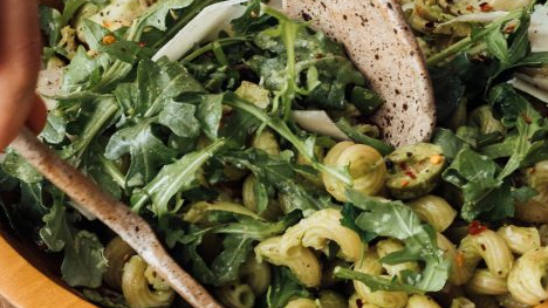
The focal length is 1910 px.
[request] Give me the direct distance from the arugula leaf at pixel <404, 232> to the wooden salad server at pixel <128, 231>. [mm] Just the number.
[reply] 145
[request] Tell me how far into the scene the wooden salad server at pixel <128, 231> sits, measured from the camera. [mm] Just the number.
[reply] 1003
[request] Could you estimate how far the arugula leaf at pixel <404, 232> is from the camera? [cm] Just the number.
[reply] 100.0
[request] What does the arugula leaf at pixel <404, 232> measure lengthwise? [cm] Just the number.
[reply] 7.1
